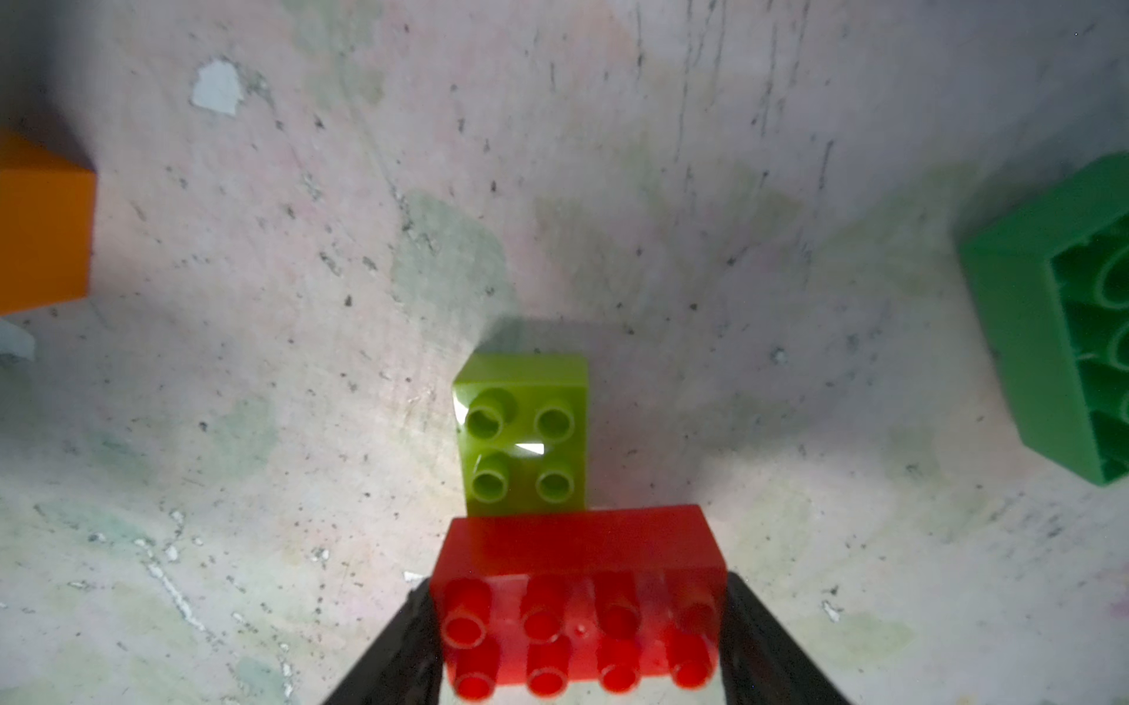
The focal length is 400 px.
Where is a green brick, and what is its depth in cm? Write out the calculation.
Pixel: (519, 395)
Edges: (457, 435), (586, 435)
Size in pixels = 586 − 457 = 129 px
True size ≈ 2.8 cm
Distance from the camera = focal length × true size / size in pixels = 400 × 2.8 / 129 = 8.7 cm
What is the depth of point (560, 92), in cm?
8.9
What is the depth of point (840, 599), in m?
0.139
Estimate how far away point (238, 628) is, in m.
0.149
